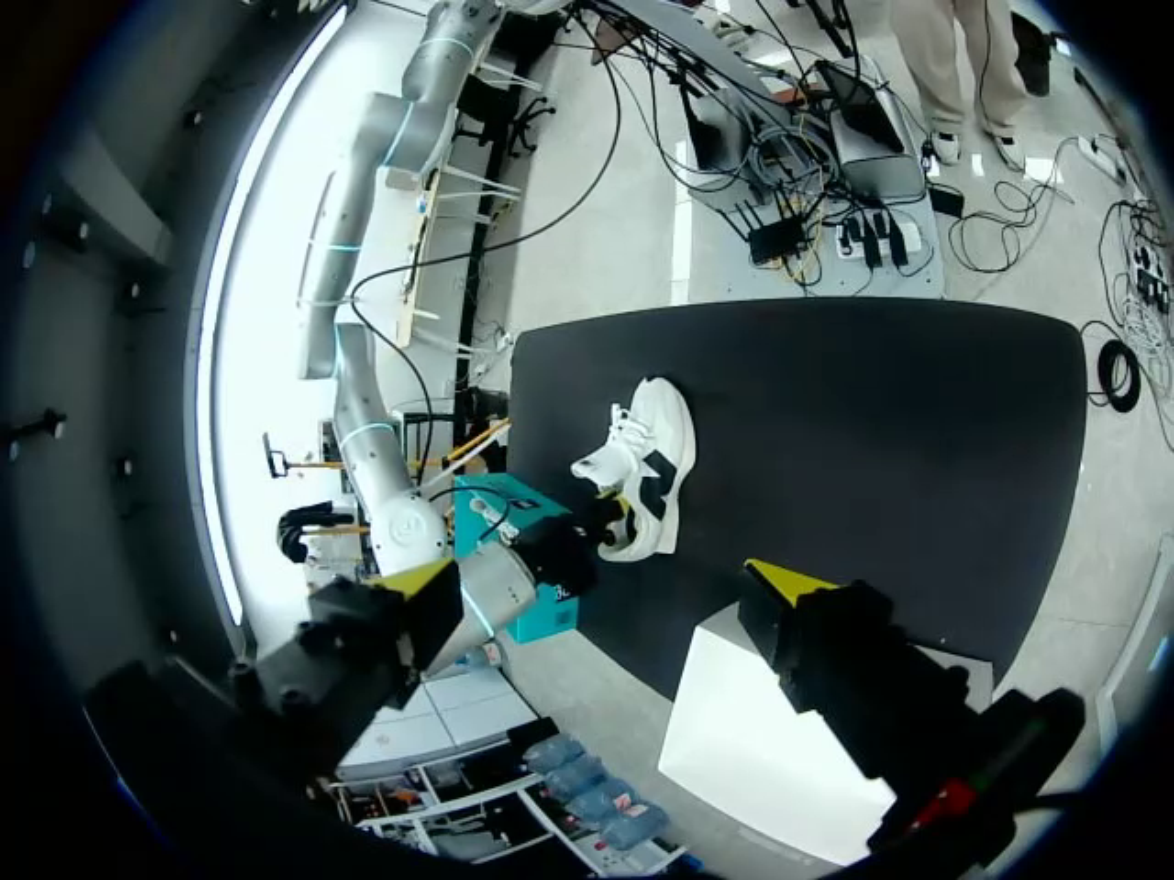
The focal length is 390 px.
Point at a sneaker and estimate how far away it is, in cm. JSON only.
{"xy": [646, 459], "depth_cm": 55.7}
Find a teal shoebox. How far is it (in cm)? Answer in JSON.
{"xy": [553, 615], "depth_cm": 77.6}
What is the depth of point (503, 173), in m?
3.18
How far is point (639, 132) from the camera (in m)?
1.68
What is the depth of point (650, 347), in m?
0.65
